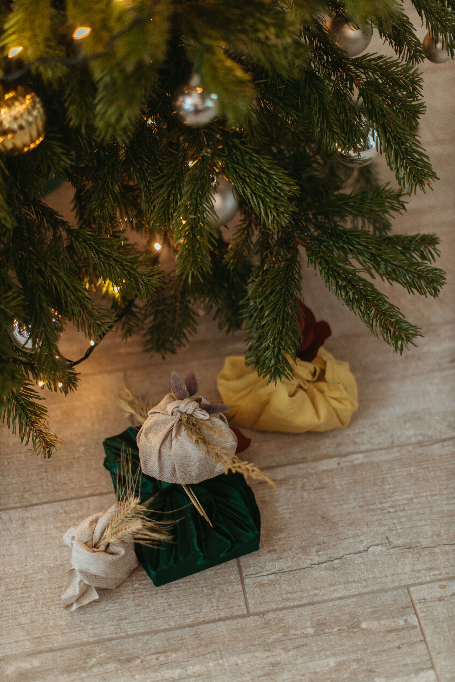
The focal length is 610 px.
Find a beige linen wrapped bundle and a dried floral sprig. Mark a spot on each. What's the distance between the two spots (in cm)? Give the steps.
Beige linen wrapped bundle: pixel (183, 436), depth ≈ 72.5 cm
Dried floral sprig: pixel (134, 513), depth ≈ 74.9 cm
Gap across the image ≈ 11.7 cm
Depth gap = 74.9 - 72.5 = 2.4 cm
Distance = sqrt(gap across the image^2 + depth gap^2) = sqrt(11.7^2 + 2.4^2) = 11.9 cm
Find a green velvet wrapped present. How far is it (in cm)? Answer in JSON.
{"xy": [191, 524], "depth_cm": 78.0}
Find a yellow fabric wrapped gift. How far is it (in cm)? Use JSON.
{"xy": [290, 395], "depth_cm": 85.0}
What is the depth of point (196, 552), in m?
0.761
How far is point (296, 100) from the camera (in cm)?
62.0
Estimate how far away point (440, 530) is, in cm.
82.5
